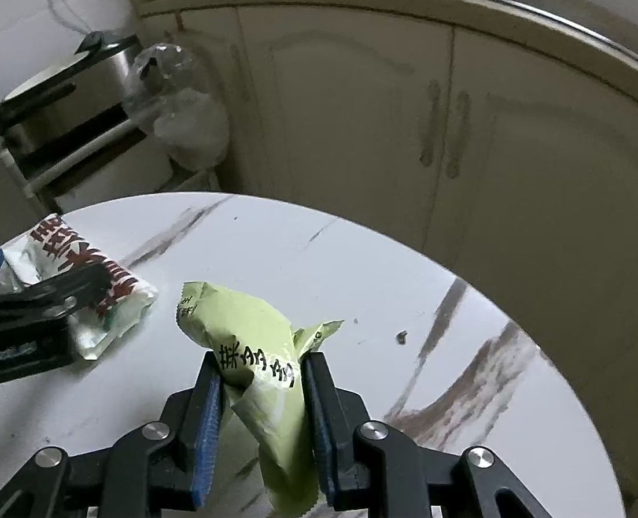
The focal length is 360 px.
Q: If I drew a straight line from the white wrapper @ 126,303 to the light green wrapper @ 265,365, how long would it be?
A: Approximately 9.6 centimeters
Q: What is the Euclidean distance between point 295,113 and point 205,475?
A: Approximately 65.7 centimeters
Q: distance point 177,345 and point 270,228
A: Approximately 8.4 centimeters
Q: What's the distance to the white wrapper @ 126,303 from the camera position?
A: Approximately 15.1 centimeters
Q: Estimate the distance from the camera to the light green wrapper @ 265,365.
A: Approximately 9.4 centimeters
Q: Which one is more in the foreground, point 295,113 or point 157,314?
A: Point 157,314
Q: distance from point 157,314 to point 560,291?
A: Approximately 55.1 centimeters
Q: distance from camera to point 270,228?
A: Approximately 20.1 centimeters
